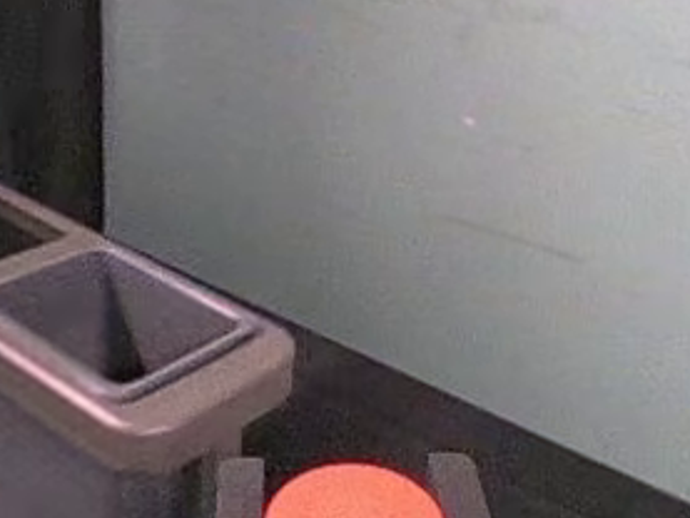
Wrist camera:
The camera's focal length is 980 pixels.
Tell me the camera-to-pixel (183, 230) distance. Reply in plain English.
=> Close to 40.9 inches.
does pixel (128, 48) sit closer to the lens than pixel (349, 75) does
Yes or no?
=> No
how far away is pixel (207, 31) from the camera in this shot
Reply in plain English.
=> Pixel (207, 31) sits about 36.4 inches away.
